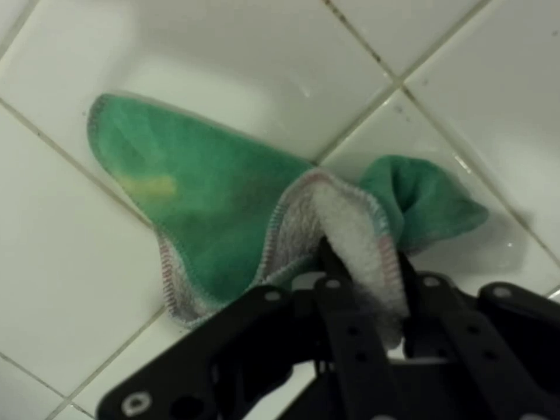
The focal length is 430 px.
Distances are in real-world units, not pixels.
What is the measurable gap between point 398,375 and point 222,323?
1.72 inches

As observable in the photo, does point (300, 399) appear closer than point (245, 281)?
Yes

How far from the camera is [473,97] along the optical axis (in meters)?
0.15

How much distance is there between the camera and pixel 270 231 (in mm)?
159

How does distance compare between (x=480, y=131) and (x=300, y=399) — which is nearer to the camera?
(x=300, y=399)

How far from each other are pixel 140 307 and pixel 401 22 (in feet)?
0.53

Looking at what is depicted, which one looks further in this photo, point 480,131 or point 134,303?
point 134,303

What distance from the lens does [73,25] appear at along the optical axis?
0.16 metres

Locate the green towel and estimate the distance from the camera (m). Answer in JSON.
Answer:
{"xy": [204, 186], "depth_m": 0.170}

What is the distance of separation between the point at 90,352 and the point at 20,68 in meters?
0.13

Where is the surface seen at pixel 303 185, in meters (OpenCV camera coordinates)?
(0.009, -0.009, 0.156)

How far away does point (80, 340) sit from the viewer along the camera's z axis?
0.691 feet

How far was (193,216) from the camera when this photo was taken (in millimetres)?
174

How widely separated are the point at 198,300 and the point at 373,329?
10.0cm

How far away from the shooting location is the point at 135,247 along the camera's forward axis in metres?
0.19

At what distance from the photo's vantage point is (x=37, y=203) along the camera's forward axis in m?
0.18

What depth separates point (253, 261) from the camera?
17.4 centimetres

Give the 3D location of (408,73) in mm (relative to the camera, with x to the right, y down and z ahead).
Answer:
(46, -49, 153)
